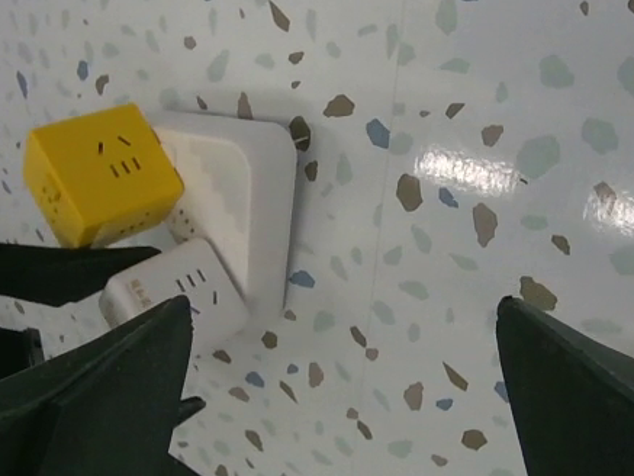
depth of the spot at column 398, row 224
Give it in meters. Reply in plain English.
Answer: The estimated depth of the spot at column 398, row 224 from the camera is 0.291 m.
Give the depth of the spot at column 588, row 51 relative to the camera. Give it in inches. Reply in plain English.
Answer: In camera coordinates, the spot at column 588, row 51 has a depth of 8.4 in.
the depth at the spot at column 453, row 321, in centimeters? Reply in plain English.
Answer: The camera sees the spot at column 453, row 321 at a depth of 28.9 cm.
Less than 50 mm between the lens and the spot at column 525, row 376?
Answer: Nope.
